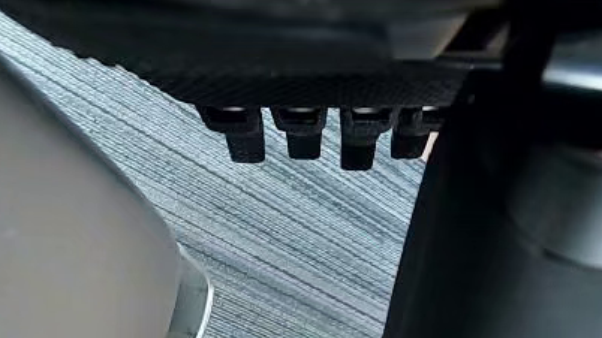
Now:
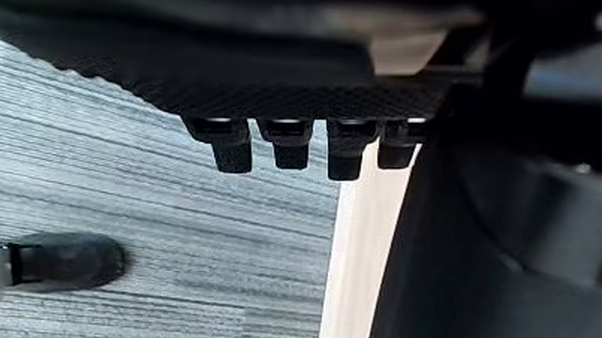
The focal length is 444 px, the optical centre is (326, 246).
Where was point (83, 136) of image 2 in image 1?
[188, 159]
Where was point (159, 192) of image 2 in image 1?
[245, 236]
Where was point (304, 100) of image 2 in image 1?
on the gripper
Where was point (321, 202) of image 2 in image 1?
hidden
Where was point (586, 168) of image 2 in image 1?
on the gripper
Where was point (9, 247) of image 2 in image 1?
hidden
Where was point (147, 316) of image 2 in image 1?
out of view
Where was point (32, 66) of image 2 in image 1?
hidden
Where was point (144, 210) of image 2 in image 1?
[224, 251]
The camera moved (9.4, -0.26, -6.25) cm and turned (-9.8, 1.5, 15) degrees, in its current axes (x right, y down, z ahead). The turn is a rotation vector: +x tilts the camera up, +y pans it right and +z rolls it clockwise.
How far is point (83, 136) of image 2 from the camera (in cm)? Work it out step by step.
Same point in image 1: (188, 159)
Lens distortion: small
Corrected for the turn = (188, 159) rotated by (9.8, -1.5, -15) degrees = (140, 120)
Shift in x = 140 − 83 = 57 px
Pixels from centre = 140 − 326 = -186 px
Depth = (focal length × move right − pixels from centre × move ahead) ÷ shift = (444 × 9.4 − (-186) × (-6.25)) ÷ 57 = (4173.6 − 1162.5) ÷ 57 = 3011.1 ÷ 57 = 52.8 cm
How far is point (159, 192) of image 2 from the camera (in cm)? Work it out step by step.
Same point in image 1: (245, 236)
Lens distortion: small
Corrected for the turn = (245, 236) rotated by (9.8, -1.5, -15) degrees = (222, 183)
Shift in x = 222 − 159 = 63 px
Pixels from centre = 222 − 326 = -104 px
Depth = (focal length × move right − pixels from centre × move ahead) ÷ shift = (444 × 9.4 − (-104) × (-6.25)) ÷ 63 = (4173.6 − 650) ÷ 63 = 3523.6 ÷ 63 = 55.9 cm
